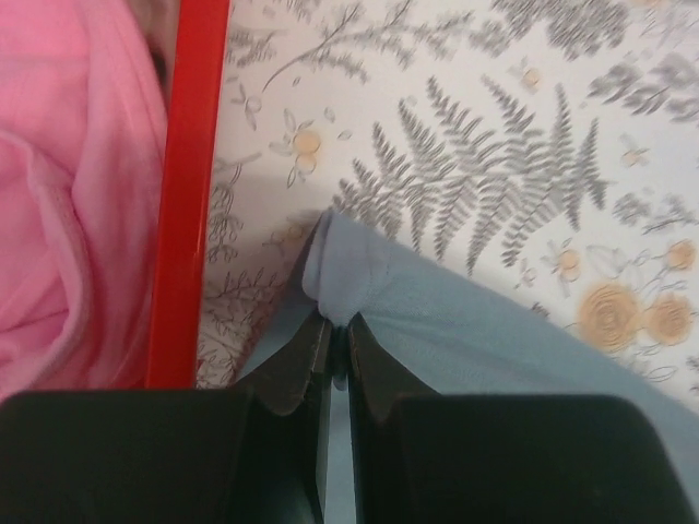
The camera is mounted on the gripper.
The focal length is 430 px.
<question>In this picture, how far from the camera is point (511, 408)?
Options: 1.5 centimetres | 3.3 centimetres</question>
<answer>3.3 centimetres</answer>
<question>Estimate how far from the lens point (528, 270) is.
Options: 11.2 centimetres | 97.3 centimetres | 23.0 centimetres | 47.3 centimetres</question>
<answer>23.0 centimetres</answer>
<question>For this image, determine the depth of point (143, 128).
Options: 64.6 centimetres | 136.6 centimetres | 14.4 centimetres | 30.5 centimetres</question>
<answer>14.4 centimetres</answer>
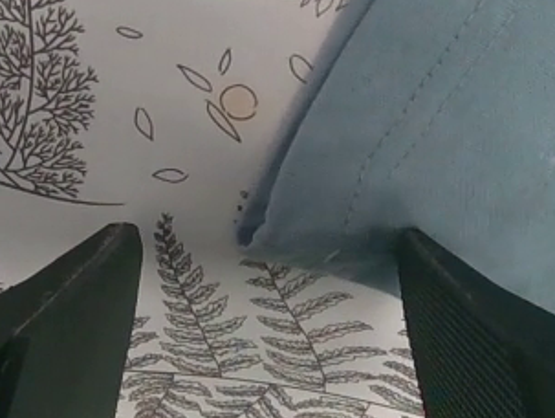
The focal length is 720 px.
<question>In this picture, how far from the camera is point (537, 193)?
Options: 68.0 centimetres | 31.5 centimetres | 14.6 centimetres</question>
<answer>14.6 centimetres</answer>
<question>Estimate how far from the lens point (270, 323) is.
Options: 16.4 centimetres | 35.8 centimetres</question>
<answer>16.4 centimetres</answer>
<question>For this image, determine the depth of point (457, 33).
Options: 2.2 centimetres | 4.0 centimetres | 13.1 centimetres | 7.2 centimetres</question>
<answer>13.1 centimetres</answer>
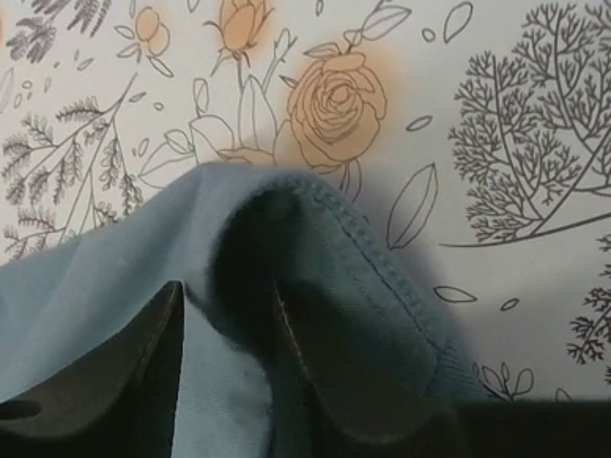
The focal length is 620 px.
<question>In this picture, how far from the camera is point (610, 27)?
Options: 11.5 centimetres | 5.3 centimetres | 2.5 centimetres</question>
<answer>11.5 centimetres</answer>
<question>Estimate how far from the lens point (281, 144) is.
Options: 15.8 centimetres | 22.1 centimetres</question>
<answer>15.8 centimetres</answer>
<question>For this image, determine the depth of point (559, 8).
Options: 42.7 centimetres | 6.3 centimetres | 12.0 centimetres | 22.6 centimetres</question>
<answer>12.0 centimetres</answer>
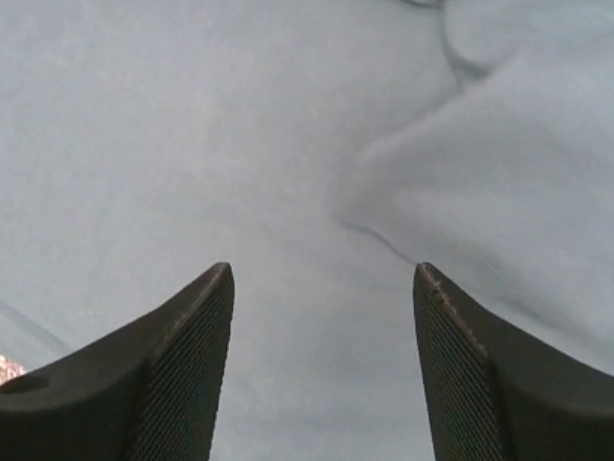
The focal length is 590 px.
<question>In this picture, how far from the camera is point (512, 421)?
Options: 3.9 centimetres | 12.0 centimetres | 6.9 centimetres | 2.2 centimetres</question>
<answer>6.9 centimetres</answer>
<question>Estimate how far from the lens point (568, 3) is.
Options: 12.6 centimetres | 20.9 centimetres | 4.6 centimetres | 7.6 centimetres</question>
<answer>20.9 centimetres</answer>
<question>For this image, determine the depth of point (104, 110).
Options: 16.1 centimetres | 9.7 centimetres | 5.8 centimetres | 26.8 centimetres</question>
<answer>26.8 centimetres</answer>
